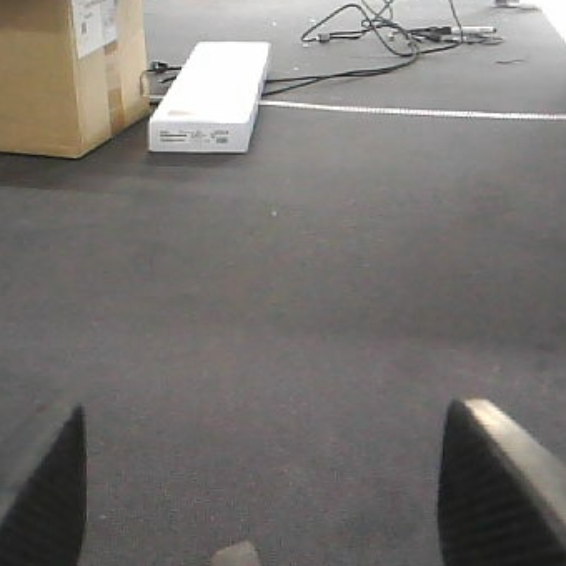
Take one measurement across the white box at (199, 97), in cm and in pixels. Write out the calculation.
True size: about 14.3 cm
Edges: (163, 97), (258, 97)
Size in pixels = 258 - 163 = 95 px
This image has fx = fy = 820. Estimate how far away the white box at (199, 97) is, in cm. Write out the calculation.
Depth = focal length * true size / size in pixels = 820 * 14.3 / 95 = 123.4 cm
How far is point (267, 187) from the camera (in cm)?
102.4
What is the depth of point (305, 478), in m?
0.53
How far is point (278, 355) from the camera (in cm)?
66.3
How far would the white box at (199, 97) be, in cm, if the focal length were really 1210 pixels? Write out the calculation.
Depth = focal length * true size / size in pixels = 1210 * 14.3 / 95 = 182.1 cm
